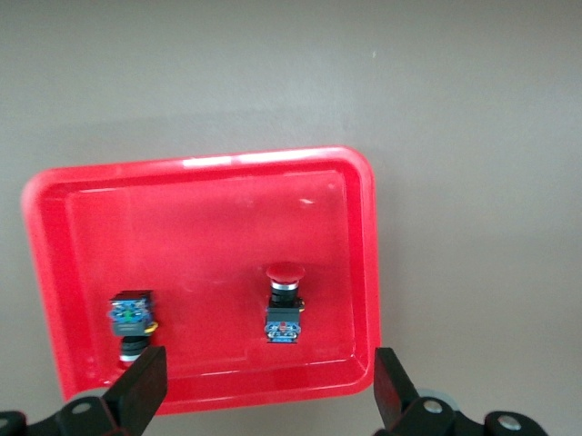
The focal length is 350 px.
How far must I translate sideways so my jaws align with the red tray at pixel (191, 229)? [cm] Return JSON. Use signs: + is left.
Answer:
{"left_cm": 9.5}
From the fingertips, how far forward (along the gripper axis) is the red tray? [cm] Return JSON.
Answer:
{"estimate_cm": 20.2}
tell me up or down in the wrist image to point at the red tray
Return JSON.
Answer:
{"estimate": "up"}
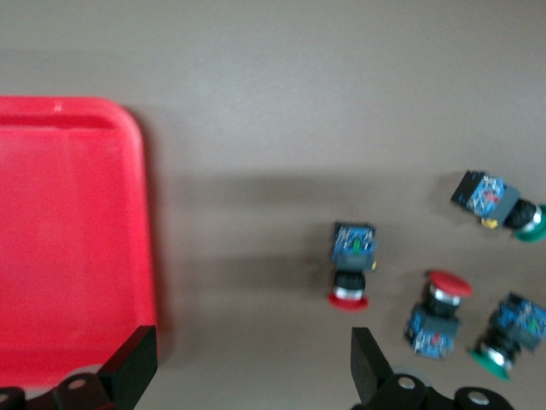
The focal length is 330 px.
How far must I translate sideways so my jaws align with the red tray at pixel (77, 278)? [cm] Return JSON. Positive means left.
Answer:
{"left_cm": 18.2}
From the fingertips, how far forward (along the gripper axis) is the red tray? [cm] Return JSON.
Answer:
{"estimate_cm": 15.2}
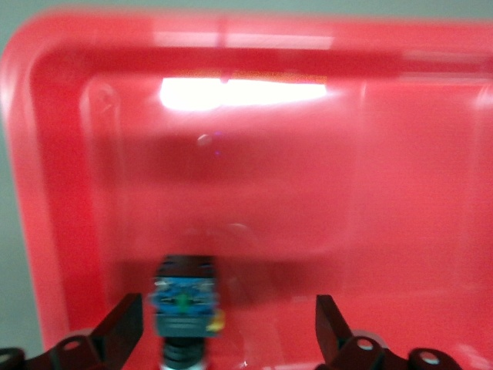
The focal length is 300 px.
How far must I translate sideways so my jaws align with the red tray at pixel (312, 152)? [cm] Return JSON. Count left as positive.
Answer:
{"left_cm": -4.9}
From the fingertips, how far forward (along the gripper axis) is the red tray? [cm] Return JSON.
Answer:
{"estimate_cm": 2.5}
